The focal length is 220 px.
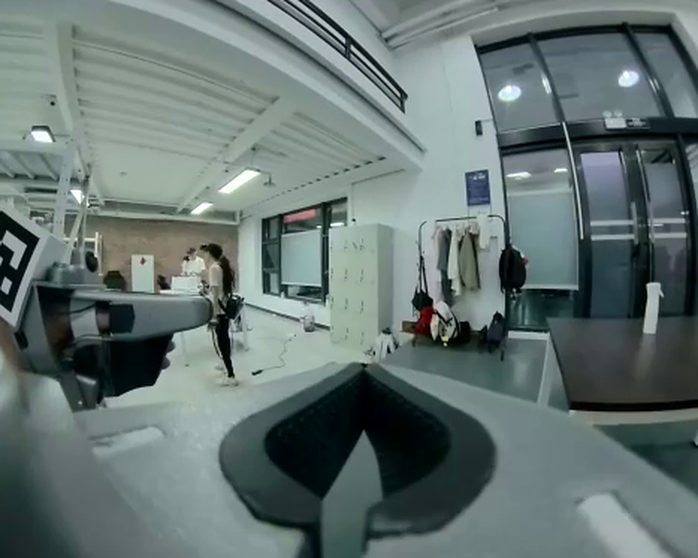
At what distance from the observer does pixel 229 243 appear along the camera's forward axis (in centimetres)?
598.1

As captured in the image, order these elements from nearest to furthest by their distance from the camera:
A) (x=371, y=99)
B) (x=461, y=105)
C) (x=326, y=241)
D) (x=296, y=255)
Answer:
(x=371, y=99) < (x=461, y=105) < (x=326, y=241) < (x=296, y=255)

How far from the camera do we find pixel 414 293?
2925 mm

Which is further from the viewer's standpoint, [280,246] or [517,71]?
[280,246]

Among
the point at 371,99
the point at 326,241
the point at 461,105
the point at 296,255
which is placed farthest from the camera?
the point at 296,255

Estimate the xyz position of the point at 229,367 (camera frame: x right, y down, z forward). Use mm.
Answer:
(-1355, 1019, 2383)

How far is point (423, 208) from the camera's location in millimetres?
2973

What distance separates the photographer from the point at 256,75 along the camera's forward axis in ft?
3.92

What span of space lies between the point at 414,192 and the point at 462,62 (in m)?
2.32

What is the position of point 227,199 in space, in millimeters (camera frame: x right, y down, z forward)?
(-2884, -1801, 4796)

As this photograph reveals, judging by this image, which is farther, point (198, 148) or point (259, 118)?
point (198, 148)

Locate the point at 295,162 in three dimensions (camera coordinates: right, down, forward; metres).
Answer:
(-0.875, -1.818, 3.229)

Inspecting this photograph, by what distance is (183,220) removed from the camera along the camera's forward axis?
491.8 cm

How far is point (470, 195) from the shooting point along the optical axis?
2547mm

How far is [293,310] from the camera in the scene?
197.67 inches

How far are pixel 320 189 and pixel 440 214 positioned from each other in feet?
7.53

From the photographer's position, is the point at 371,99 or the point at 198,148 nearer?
the point at 371,99

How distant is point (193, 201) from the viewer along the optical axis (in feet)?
14.54

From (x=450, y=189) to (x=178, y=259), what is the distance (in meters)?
6.17

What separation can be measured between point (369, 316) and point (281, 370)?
1.35m

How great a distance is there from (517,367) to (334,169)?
376.9 centimetres

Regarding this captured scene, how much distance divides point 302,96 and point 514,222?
2.90m

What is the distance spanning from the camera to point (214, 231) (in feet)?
18.47
